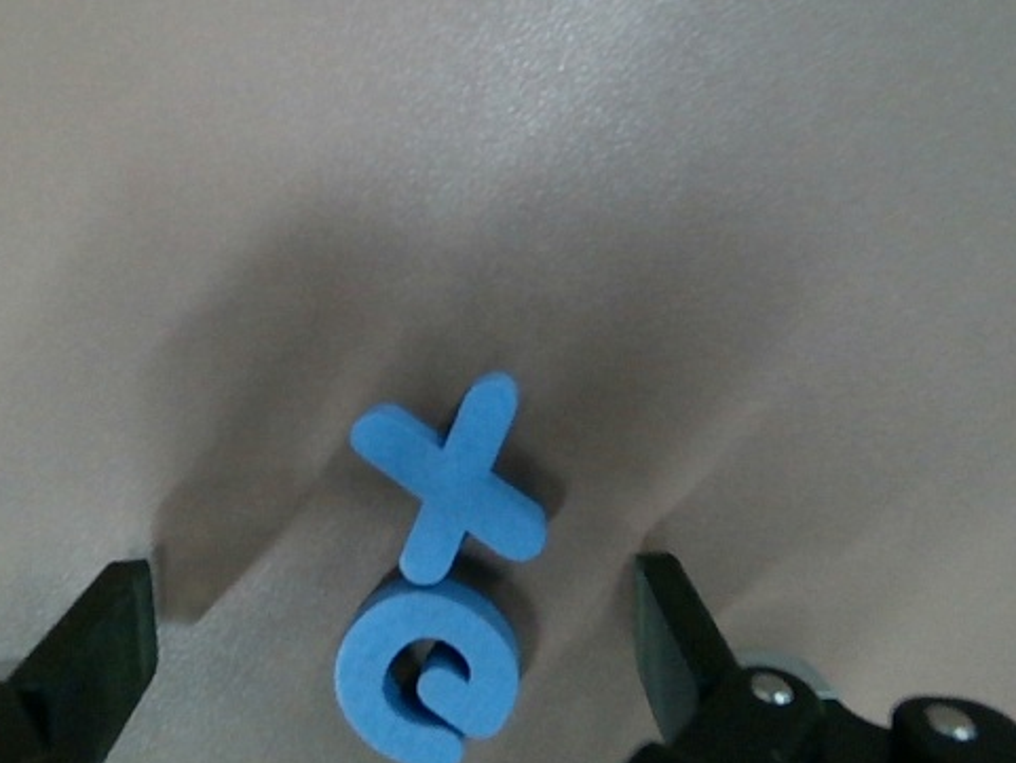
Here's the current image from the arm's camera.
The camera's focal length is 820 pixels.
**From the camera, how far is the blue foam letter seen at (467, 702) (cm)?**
14.2 centimetres

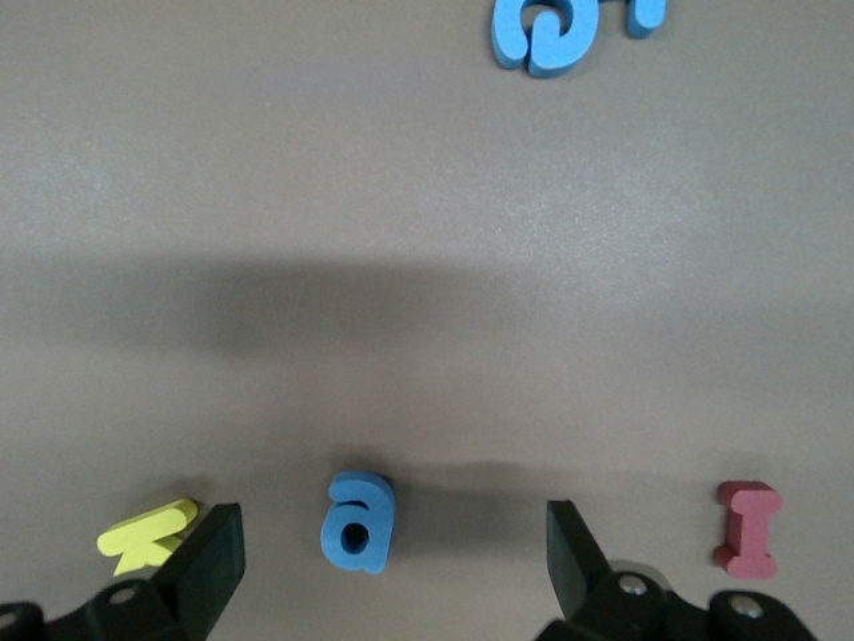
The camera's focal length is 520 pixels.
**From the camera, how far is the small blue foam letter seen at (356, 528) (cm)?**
18.4 centimetres

